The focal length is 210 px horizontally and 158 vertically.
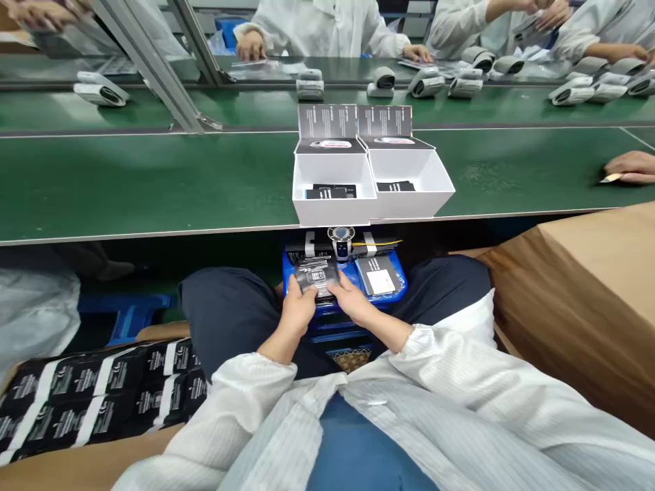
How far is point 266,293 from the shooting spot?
0.45 metres

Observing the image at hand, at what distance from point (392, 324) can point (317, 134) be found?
48.2 centimetres

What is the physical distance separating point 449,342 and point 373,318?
0.363 feet

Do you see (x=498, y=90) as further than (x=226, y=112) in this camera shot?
Yes

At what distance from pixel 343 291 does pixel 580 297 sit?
1.150 feet

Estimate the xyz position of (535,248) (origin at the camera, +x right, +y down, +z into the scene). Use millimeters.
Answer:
(338, 6, 322)

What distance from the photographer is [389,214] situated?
14.20 inches

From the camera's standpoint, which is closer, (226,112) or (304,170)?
(304,170)

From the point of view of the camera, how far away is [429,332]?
1.013 ft

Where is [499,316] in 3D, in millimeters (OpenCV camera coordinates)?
(383, 210, 451)

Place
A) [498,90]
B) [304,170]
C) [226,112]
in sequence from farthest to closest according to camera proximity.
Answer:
[498,90]
[226,112]
[304,170]

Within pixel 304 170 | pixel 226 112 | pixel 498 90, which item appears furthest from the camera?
pixel 498 90

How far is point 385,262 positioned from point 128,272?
3.692ft

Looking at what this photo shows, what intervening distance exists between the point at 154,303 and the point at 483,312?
1163 mm

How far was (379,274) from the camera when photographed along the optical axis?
1.557 ft

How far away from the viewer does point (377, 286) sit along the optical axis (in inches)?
18.09

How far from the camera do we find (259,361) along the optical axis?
11.53 inches

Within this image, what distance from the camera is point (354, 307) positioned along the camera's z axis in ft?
1.18

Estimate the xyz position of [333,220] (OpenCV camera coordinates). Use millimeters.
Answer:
(11, -55, 355)

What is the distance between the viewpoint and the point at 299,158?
33.6 centimetres

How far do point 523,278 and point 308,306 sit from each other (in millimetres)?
390

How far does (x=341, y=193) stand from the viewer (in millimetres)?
385
